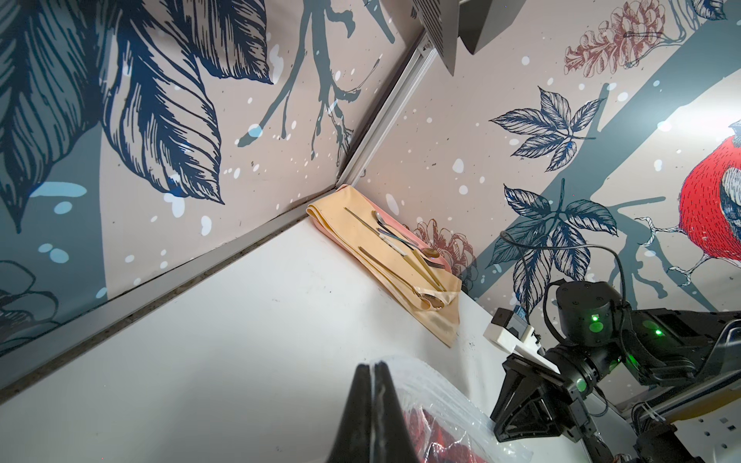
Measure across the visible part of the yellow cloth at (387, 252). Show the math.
Actual size ≈ 39.2 cm
Edge pixels: (325, 196), (459, 318)
Apparent size = √((459 − 325)² + (318 − 196)²) = 181 px
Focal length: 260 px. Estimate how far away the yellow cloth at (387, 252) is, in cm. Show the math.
Distance = focal length × actual size ÷ apparent size = 260 × 39.2 ÷ 181 = 56.3 cm
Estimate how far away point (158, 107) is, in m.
0.214
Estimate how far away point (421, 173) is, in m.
0.725
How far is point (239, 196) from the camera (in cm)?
38.6
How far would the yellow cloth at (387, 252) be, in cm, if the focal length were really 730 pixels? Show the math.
Distance = focal length × actual size ÷ apparent size = 730 × 39.2 ÷ 181 = 158.1 cm
